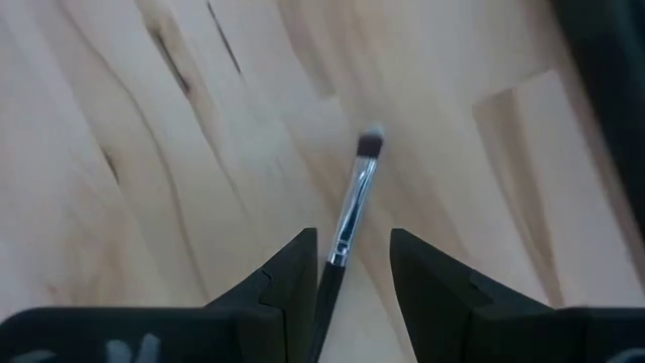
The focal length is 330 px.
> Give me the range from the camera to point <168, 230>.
11.9 centimetres.
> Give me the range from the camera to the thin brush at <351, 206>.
12.5 centimetres.
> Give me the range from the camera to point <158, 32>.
11.7 centimetres.
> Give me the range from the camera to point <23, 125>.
11.4 centimetres.
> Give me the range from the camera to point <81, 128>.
11.6 centimetres.
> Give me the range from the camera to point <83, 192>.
11.6 centimetres.
